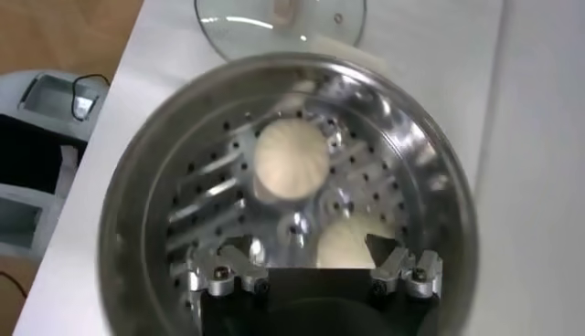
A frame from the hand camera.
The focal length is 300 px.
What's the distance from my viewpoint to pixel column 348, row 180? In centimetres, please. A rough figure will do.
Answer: 31 cm.
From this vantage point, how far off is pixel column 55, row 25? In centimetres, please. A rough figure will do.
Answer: 114 cm.
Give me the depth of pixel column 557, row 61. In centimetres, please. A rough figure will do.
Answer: 55 cm.
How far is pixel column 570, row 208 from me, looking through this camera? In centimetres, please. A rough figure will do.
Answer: 51 cm.
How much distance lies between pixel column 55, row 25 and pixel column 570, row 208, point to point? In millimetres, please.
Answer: 1658 mm.
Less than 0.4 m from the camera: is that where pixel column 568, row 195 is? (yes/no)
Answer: No.
